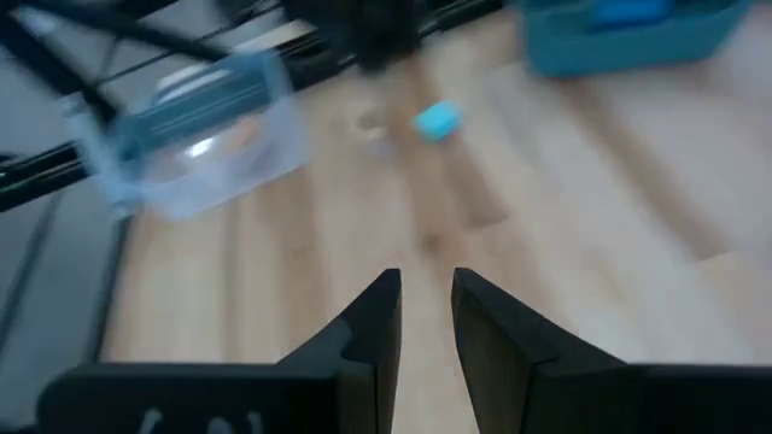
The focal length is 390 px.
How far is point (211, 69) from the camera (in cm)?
46.5
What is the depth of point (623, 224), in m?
0.301
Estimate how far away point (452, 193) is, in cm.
36.0
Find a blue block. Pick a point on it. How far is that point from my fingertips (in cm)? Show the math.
Where the fingertips would meet: pixel (428, 289), depth ≈ 10.9 cm
Blue block: pixel (438, 121), depth ≈ 38.8 cm
Forward = object depth − fingertip depth = 38.8 − 10.9 = 27.9 cm
Right of the fingertips ≈ 3.7 cm
Down from the fingertips ≈ -11.9 cm
Straight-line distance = √(forward² + right² + down²) = √(27.9² + 3.7² + (-11.9)²) = 30.6 cm
